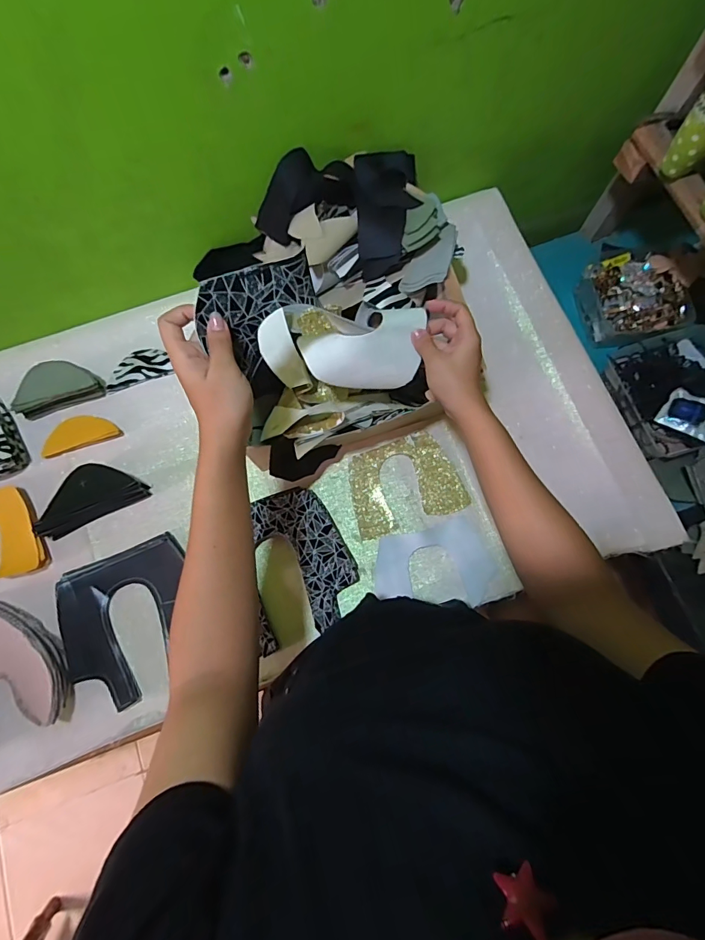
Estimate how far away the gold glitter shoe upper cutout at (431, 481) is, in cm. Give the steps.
Edge pixels: (351, 501), (455, 466)
Actual span ≈ 15.4 cm
Apparent span = √((455 - 351)² + (501 - 466)²) = 110 px
Focal length ≈ 420 px
Depth = focal length × actual span / apparent span = 420 × 15.4 / 110 = 58.8 cm
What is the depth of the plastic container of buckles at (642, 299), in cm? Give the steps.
Edge pixels: (584, 319), (687, 288)
Actual span ≈ 19.3 cm
Apparent span = √((687 - 584)² + (319 - 288)²) = 108 px
Depth = focal length × actual span / apparent span = 420 × 19.3 / 108 = 75.1 cm
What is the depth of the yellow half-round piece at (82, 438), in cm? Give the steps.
Edge pixels: (41, 454), (121, 429)
Actual span ≈ 12.1 cm
Apparent span = √((121 - 41)² + (454 - 429)²) = 84 px
Depth = focal length × actual span / apparent span = 420 × 12.1 / 84 = 60.5 cm
